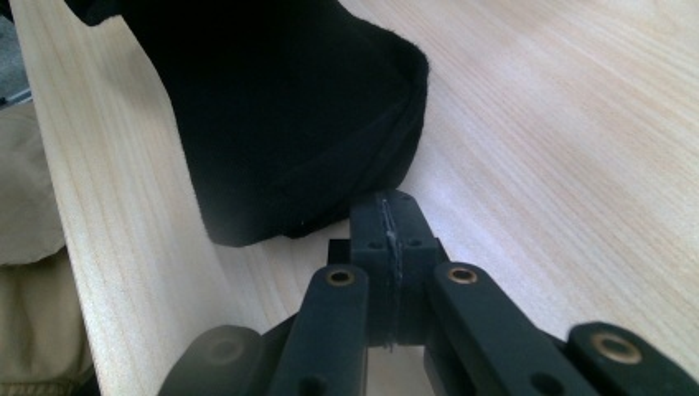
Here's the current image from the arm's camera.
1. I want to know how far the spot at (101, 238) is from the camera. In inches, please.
4.9 inches
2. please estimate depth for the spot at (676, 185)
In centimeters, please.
11.0 centimeters
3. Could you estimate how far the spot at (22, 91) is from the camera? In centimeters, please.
123.3 centimeters
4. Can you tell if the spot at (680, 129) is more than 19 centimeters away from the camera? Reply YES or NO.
NO
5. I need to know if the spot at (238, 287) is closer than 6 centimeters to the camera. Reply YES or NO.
NO
